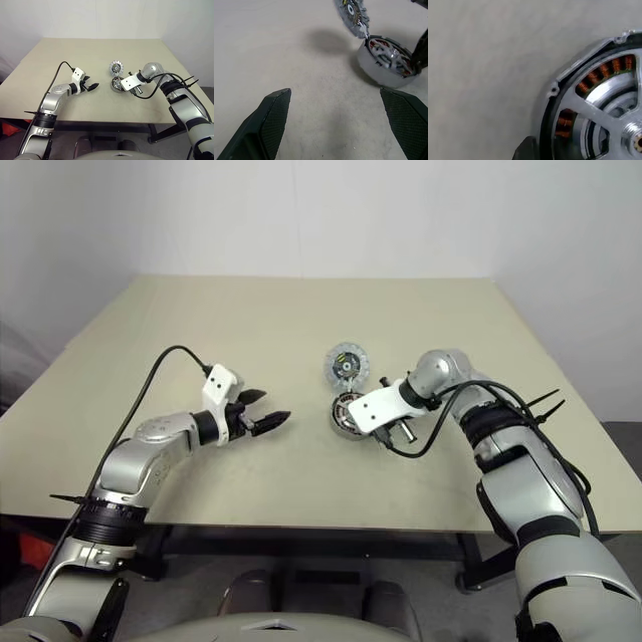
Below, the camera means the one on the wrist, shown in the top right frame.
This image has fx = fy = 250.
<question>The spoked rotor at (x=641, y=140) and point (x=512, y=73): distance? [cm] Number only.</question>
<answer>5.7</answer>
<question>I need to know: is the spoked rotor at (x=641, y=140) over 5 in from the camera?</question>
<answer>Nope</answer>
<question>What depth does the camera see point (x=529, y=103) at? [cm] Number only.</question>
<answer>10.6</answer>
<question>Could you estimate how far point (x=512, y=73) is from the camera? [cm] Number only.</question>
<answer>10.6</answer>
